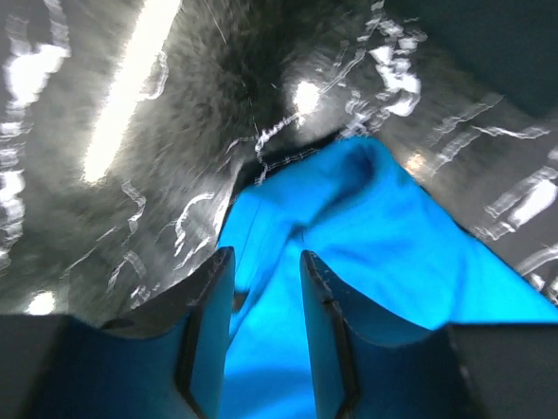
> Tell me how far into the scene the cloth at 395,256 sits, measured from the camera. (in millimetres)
approximately 186 mm
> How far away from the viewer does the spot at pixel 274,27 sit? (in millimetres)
approximately 140 mm
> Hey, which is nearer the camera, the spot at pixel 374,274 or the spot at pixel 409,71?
the spot at pixel 409,71
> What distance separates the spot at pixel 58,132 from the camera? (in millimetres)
approximately 154 mm
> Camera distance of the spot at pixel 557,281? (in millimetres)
approximately 226 mm
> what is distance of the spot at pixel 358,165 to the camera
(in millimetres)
approximately 165 mm
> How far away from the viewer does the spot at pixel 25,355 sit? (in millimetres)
approximately 32 mm
